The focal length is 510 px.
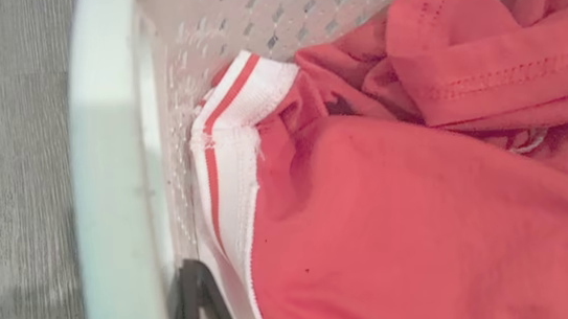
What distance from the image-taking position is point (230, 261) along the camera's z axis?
6.10 inches

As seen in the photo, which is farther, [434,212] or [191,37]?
[434,212]

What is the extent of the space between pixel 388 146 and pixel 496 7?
0.060 meters

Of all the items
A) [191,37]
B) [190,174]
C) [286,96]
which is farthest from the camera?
[286,96]

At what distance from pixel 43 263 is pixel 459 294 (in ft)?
0.924

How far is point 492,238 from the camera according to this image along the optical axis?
0.175 metres

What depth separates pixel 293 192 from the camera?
0.171 m

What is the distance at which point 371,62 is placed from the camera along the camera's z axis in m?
0.196

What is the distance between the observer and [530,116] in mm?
184

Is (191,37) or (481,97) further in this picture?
(481,97)

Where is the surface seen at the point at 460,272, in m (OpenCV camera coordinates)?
(0.055, 0.036, 0.172)

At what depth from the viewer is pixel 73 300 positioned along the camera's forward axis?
341 mm

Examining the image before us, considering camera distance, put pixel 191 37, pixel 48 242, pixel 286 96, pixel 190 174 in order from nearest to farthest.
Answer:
pixel 191 37, pixel 190 174, pixel 286 96, pixel 48 242

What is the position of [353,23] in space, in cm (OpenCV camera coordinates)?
(2.4, -4.8, 19.8)

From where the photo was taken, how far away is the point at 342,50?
0.198 m

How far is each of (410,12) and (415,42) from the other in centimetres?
1.1

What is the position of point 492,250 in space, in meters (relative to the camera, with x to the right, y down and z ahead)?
(0.064, 0.029, 0.174)

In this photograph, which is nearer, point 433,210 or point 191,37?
point 191,37

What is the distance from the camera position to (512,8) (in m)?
0.202

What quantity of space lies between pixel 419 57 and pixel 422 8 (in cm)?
2.1

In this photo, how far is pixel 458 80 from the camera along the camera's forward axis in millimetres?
178

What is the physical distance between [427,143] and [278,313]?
7.2 cm

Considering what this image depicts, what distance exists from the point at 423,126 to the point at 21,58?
302mm
